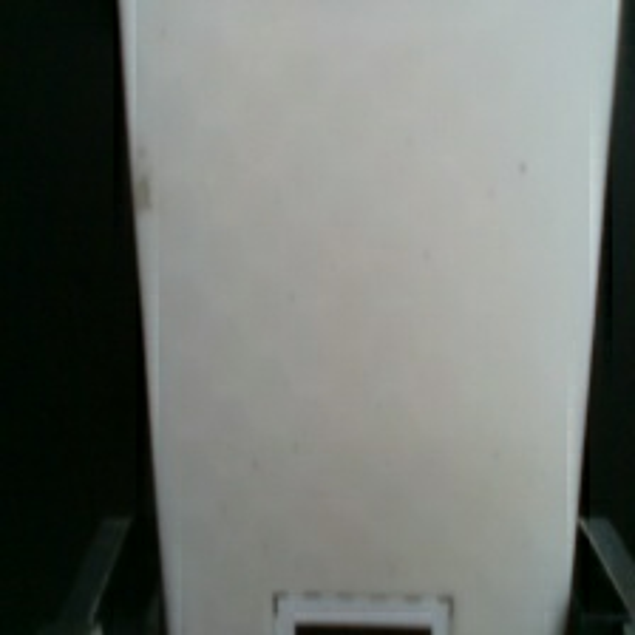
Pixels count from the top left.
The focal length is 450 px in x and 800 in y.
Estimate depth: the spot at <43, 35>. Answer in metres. About 0.201 m
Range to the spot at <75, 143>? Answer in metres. About 0.206 m
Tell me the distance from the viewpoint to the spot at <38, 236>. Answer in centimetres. About 21.0 cm
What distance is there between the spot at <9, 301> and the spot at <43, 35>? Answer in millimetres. About 73 mm
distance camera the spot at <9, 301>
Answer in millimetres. About 216 mm
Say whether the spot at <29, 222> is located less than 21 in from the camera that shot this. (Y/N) Y
